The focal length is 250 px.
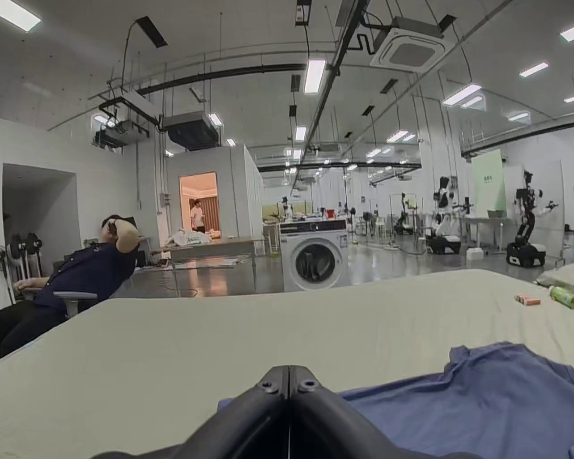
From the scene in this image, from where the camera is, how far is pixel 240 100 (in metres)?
8.25

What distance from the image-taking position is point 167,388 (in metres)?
0.41

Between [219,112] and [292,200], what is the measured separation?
4213 millimetres

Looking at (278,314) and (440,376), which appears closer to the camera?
(440,376)

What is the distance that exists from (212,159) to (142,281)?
4.04 metres

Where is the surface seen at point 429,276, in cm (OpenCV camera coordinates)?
(69.5, 21.3, 109.3)

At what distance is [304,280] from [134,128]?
5.83 meters

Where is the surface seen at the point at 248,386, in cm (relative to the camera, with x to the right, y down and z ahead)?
(-7.6, 30.7, 43.1)

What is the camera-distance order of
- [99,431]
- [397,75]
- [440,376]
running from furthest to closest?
[397,75]
[440,376]
[99,431]

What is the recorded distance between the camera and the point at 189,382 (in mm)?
440

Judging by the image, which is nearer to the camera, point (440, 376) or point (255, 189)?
point (440, 376)

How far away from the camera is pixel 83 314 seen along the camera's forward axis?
32.36 inches

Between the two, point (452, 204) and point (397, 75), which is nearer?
point (452, 204)

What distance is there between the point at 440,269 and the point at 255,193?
5743mm

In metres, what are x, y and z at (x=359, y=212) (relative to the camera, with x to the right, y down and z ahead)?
(2.344, -0.589, 8.076)

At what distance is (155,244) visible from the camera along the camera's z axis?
6.19 m

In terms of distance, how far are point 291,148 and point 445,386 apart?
856.7cm

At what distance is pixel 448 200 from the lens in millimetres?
4380

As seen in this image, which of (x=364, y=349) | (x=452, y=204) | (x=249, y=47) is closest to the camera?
(x=364, y=349)

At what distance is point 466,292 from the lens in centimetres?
81.1

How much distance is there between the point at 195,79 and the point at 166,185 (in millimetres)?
3495

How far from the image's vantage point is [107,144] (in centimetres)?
541.0

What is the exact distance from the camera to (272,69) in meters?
4.22
